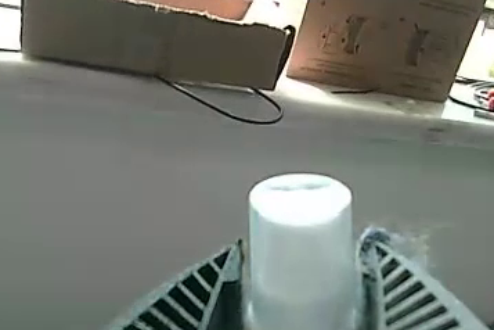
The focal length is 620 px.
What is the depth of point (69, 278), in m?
0.523
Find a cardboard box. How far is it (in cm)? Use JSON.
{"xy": [75, 27], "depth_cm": 41.0}
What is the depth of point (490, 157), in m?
0.648
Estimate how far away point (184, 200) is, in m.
0.536
